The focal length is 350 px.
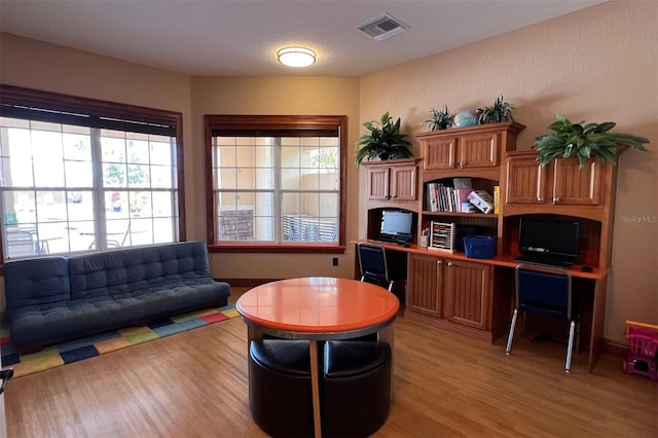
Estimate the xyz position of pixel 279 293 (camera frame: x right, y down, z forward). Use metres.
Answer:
(-0.35, 0.52, 2.45)

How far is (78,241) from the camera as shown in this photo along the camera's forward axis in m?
3.97

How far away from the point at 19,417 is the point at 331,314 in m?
2.00

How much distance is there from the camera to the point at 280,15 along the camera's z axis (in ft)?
9.93

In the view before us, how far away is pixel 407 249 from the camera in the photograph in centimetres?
362

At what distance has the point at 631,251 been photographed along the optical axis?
280 centimetres

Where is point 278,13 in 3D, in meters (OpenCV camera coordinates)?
(-0.44, -1.77, 2.99)

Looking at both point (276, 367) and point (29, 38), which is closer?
point (276, 367)

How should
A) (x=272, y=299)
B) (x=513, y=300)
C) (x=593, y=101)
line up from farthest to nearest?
(x=513, y=300) > (x=593, y=101) > (x=272, y=299)

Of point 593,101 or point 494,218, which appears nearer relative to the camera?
point 593,101

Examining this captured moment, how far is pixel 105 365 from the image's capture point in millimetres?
2734

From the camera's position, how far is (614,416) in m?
2.14

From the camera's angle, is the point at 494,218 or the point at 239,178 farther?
the point at 239,178

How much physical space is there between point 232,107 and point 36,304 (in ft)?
10.1

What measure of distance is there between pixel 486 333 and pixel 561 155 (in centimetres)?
164

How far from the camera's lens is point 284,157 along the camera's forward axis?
16.0 feet

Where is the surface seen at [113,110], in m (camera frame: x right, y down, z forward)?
(-2.50, -1.26, 4.04)

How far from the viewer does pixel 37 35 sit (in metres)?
3.45

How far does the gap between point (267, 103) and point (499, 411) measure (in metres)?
4.16

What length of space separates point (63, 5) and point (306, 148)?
285 cm

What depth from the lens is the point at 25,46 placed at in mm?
3482

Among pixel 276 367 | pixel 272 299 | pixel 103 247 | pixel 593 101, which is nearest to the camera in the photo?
pixel 276 367

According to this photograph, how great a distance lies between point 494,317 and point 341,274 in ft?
7.00
